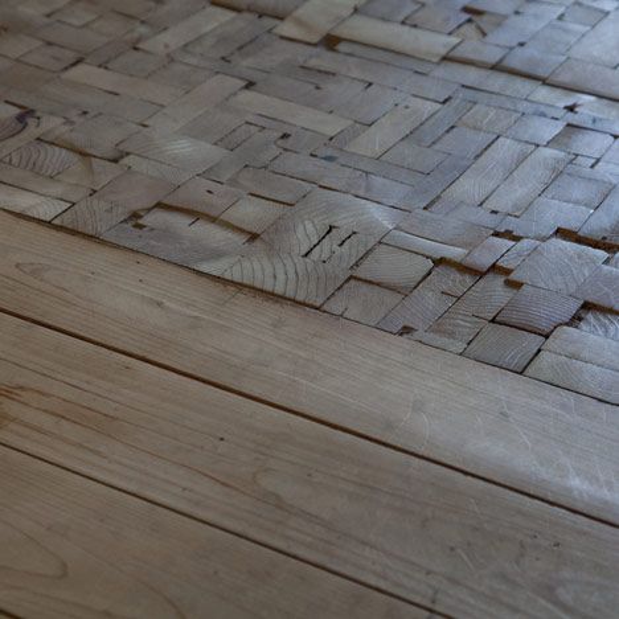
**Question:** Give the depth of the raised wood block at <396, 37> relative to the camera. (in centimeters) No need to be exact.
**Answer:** 253

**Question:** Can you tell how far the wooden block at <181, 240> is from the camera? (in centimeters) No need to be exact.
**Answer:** 209

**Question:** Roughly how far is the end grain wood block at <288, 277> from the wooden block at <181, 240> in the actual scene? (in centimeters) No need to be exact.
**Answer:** 14

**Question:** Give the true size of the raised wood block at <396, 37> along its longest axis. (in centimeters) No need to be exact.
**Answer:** 16

